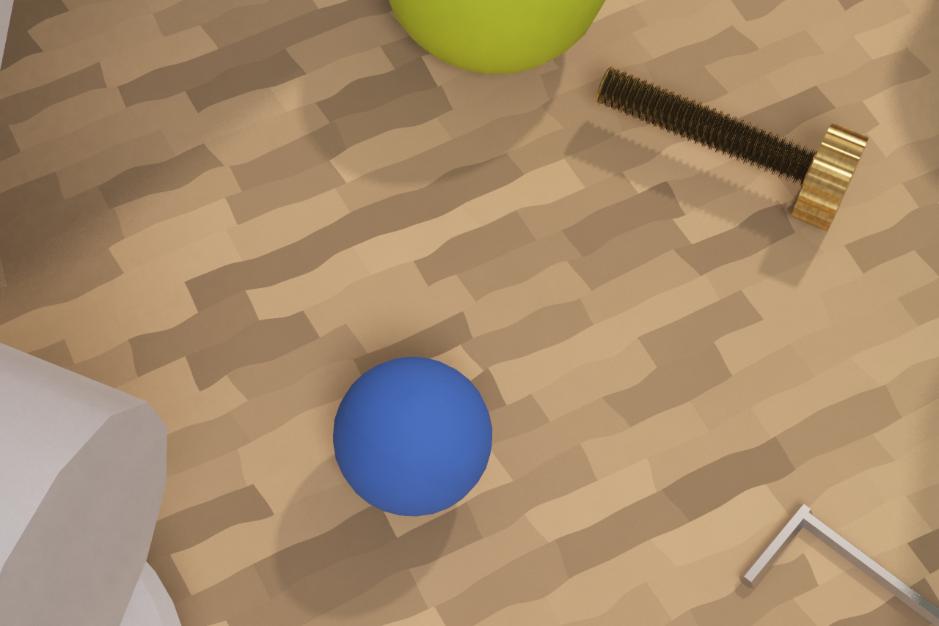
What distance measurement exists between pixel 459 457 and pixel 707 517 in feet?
0.24

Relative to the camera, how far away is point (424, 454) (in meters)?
0.42

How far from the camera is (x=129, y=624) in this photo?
39.5 centimetres

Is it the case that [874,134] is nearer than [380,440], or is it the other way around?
[380,440]

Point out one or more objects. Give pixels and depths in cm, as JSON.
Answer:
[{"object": "ball", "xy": [412, 436], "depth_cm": 41.9}]

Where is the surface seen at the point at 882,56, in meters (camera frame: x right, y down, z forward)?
(0.126, -0.078, 0.534)

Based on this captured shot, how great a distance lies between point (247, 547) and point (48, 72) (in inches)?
6.41

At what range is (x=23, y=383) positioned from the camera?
0.29m

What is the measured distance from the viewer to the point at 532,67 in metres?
0.51

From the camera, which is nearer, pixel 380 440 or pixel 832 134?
pixel 380 440

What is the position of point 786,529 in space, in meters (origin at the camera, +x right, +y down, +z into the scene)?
(0.081, 0.055, 0.449)

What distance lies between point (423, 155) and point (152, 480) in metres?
0.20

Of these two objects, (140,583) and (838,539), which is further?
(838,539)

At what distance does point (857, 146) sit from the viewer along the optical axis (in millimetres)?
481

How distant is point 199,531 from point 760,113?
20.7 centimetres

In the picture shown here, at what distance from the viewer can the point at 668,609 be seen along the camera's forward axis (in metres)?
0.44

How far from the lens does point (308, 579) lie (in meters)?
0.44

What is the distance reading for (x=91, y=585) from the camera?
309mm
